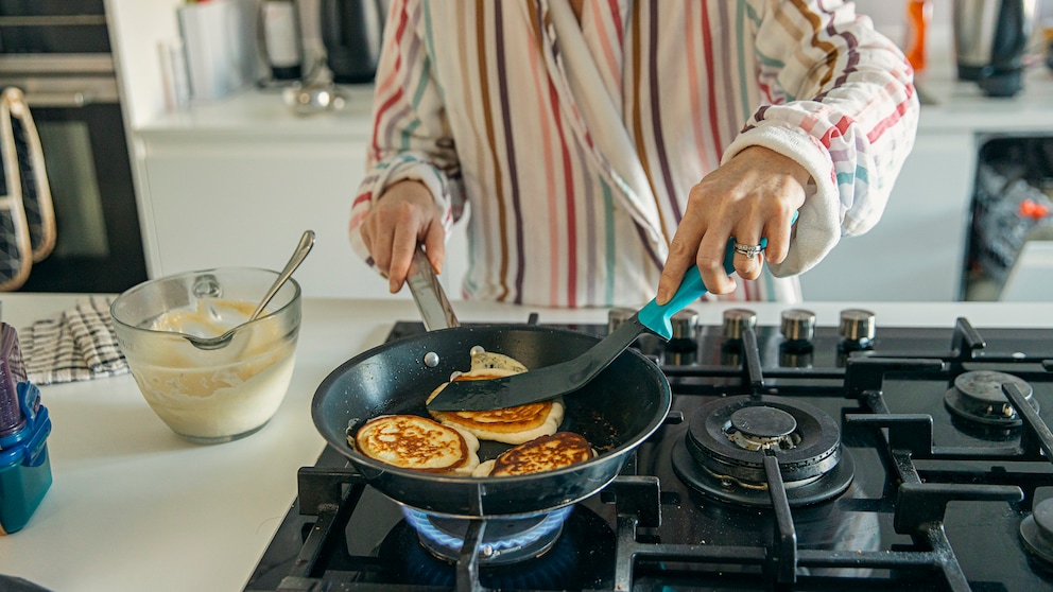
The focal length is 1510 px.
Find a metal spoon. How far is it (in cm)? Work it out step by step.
Position in the image: (266, 298)
Endpoints: (199, 348), (313, 242)
Size in the image = √((313 - 199)² + (348 - 242)²) = 156 px
Physical size ≈ 12.3 cm
Distance = focal length · physical size / size in the image = 1510 · 12.3 / 156 = 119.1 cm
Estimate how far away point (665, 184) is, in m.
1.497
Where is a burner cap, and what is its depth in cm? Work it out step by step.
Position in the image: (745, 445)
Endpoints: (675, 445), (849, 457)
Size in the image = √((849 - 675)² + (457 - 445)²) = 174 px
Physical size ≈ 12.7 cm
Distance = focal length · physical size / size in the image = 1510 · 12.7 / 174 = 110.2 cm
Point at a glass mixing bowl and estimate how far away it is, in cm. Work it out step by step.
Position in the image: (219, 371)
Endpoints: (113, 316), (291, 376)
Size in the image = √((291 - 113)² + (376 - 316)²) = 188 px
Physical size ≈ 14.8 cm
Distance = focal length · physical size / size in the image = 1510 · 14.8 / 188 = 118.9 cm
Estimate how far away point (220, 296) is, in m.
1.288
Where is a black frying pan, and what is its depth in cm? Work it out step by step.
Position in the image: (531, 345)
Endpoints: (311, 408), (665, 418)
Size in the image = √((665 - 311)² + (418 - 408)²) = 354 px
Physical size ≈ 26.1 cm
Distance = focal length · physical size / size in the image = 1510 · 26.1 / 354 = 111.3 cm
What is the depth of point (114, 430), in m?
1.227
